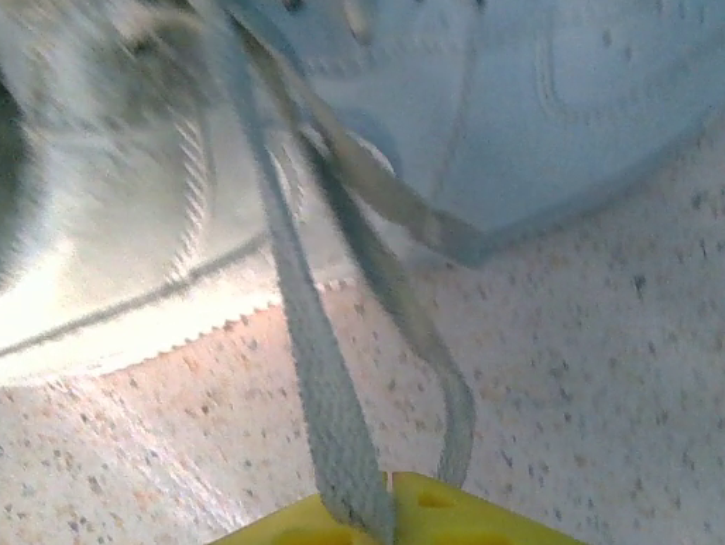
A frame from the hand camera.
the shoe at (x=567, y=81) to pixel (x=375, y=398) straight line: 0.108 m
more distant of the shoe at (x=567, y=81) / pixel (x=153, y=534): pixel (x=153, y=534)
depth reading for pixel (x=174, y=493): 0.176 m
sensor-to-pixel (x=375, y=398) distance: 0.172 m
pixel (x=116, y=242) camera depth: 0.094 m
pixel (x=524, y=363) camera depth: 0.169 m
